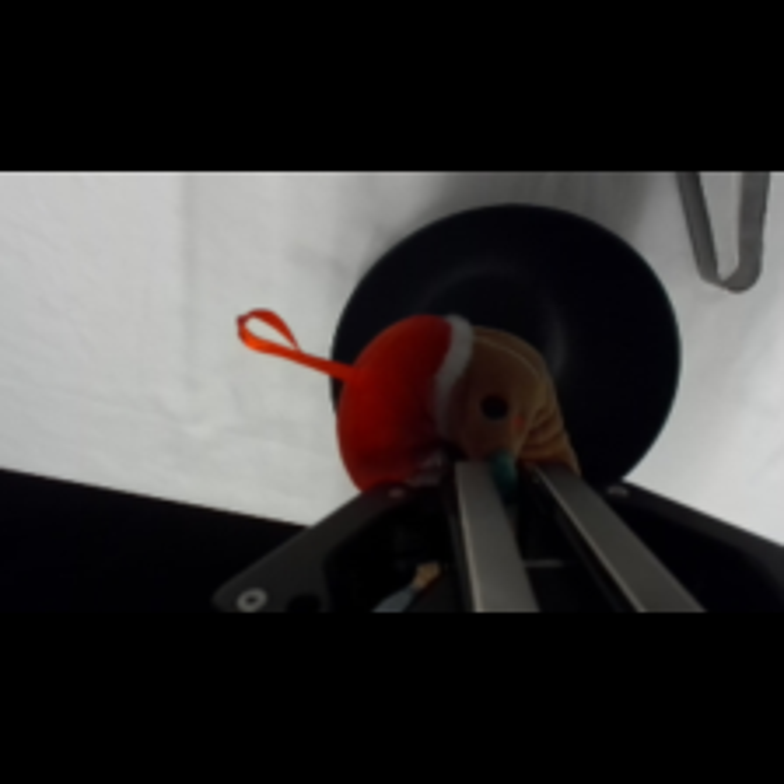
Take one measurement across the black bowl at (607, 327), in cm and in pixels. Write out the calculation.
Real size: about 15.5 cm
Edge pixels: (390, 256), (675, 391)
Size in the image = sqrt((675 - 390)^2 + (391 - 256)^2) = 315 px
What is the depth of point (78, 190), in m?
0.261
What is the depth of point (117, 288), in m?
0.284
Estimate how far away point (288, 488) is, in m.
0.332
